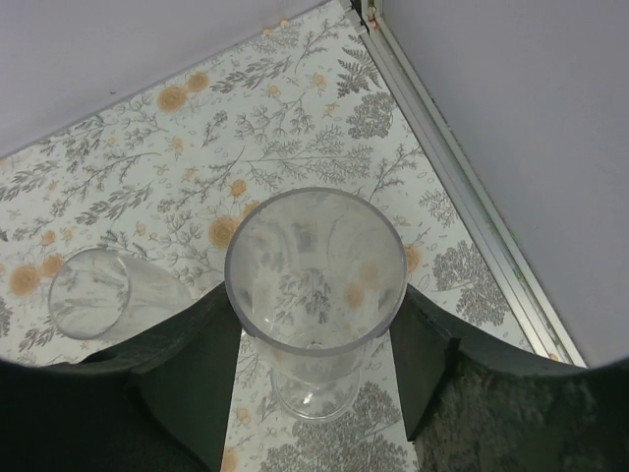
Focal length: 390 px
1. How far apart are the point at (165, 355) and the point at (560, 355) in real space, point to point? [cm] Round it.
41 cm
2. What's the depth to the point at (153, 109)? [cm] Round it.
50 cm
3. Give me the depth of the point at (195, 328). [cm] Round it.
9 cm
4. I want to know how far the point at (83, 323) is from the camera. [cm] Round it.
22 cm
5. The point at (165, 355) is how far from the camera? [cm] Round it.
8 cm
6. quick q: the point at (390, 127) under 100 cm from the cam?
yes
